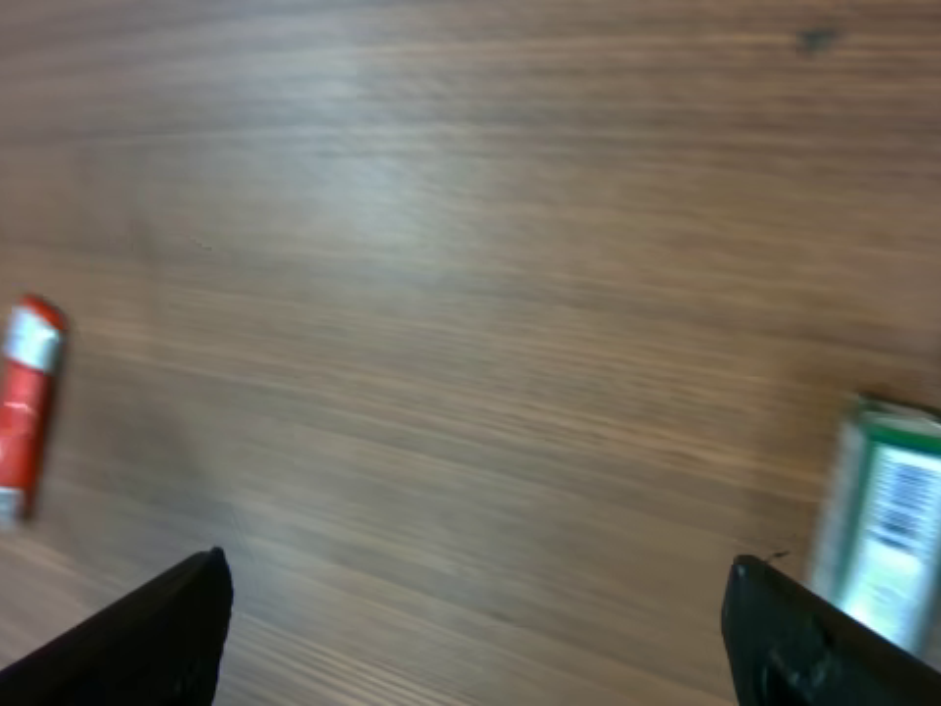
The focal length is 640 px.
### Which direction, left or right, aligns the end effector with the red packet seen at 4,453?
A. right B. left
B.

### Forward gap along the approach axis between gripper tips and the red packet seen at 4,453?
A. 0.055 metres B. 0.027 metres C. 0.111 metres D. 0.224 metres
D.

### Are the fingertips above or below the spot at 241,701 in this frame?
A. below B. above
B.

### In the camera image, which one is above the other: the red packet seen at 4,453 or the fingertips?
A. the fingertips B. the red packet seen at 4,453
B.

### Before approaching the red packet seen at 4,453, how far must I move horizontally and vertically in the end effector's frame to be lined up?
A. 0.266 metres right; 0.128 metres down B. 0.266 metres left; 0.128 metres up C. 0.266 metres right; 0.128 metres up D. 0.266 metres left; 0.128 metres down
D.

